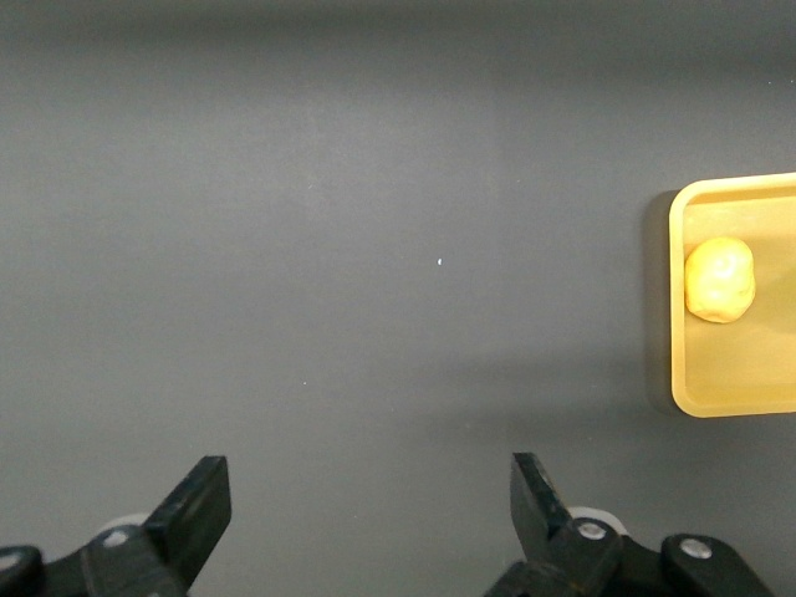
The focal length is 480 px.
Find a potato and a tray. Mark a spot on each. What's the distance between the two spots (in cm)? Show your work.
Potato: pixel (720, 280), depth ~ 49.6 cm
Tray: pixel (746, 374), depth ~ 55.3 cm
Difference across the image ~ 12.6 cm
Depth difference = 55.3 - 49.6 = 5.7 cm
Total distance = sqrt(difference across the image**2 + depth difference**2) = sqrt(12.6**2 + 5.7**2) = 13.8 cm
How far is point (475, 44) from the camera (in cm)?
52.7
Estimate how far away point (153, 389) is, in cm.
58.6
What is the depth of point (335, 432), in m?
0.584
